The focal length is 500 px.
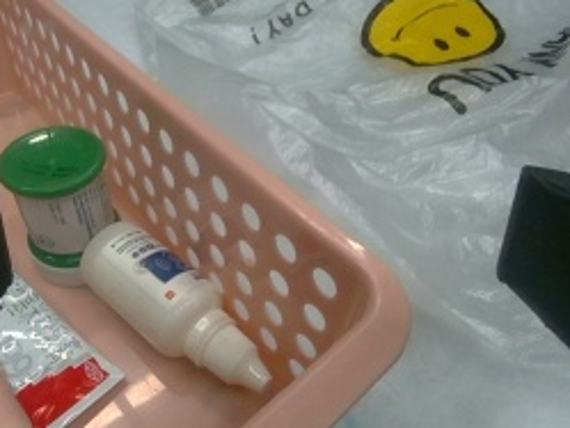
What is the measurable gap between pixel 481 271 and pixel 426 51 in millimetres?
180

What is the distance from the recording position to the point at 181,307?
166mm

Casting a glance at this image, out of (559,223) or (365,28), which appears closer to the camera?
(559,223)

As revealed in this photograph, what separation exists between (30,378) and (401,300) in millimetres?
131

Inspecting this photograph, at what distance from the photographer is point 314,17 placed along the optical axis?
0.364m

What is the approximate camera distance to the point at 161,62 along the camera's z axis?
330 mm

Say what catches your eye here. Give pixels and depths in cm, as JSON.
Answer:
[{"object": "small white dropper bottle", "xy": [168, 296], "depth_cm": 16.8}, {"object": "green-capped jar", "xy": [56, 200], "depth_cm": 16.9}, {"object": "red-and-white tube", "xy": [46, 355], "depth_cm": 17.0}, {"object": "pink perforated basket", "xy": [282, 273], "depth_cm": 14.6}]

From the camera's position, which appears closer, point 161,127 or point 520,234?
point 520,234

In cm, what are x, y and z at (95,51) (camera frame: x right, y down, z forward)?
(-7.2, -6.2, 18.2)

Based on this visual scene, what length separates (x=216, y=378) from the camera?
179 millimetres

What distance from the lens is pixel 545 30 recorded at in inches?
15.15

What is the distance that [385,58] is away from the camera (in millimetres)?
341

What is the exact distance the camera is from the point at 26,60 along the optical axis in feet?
0.834

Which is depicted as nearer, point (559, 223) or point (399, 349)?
point (559, 223)

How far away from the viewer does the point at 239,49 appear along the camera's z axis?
1.107ft

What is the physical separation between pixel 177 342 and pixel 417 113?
205 millimetres

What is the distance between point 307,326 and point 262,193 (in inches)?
1.65

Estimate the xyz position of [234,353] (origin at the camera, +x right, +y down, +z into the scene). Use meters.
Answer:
(-0.017, 0.047, 0.165)
